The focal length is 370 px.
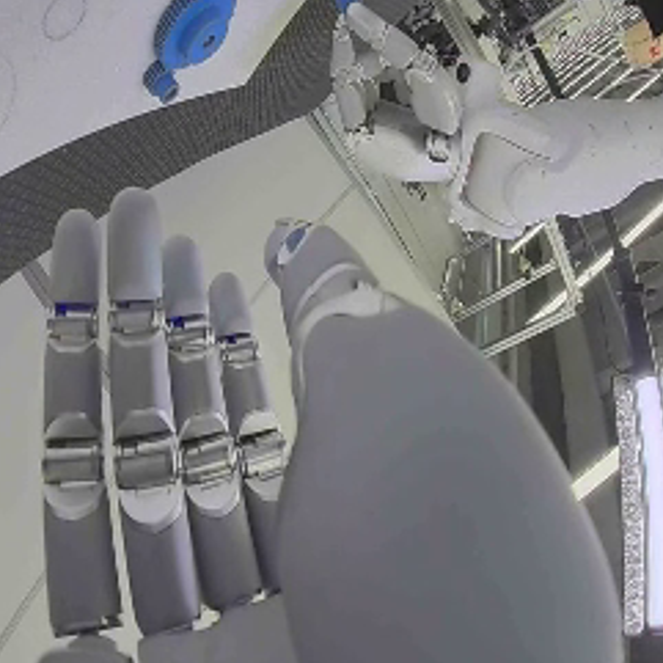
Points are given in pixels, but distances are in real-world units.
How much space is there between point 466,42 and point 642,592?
3.917 ft

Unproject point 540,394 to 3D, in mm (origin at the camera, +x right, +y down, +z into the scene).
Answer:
(1349, 308, 2160)

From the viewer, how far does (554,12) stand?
64.78 inches

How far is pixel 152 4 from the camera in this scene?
17.5cm

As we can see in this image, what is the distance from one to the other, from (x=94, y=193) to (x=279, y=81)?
0.925 ft

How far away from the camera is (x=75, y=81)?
0.17 m

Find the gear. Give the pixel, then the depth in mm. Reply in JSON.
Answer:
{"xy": [193, 20], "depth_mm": 201}

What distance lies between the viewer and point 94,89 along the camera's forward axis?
0.19 meters

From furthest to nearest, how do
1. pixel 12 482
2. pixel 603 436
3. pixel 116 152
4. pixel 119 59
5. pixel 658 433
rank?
pixel 603 436
pixel 12 482
pixel 658 433
pixel 116 152
pixel 119 59

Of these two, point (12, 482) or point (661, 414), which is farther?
point (12, 482)

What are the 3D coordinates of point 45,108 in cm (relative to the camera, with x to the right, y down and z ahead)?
(-16.5, -10.8, 16.6)

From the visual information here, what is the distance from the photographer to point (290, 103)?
23.46 inches

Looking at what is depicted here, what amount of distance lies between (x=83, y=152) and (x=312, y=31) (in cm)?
29.5

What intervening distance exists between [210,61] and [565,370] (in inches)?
98.62

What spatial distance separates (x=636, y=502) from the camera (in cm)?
45.2

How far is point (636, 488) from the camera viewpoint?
46.1 cm

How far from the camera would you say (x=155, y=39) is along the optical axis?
7.94 inches

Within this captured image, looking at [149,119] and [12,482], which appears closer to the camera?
[149,119]
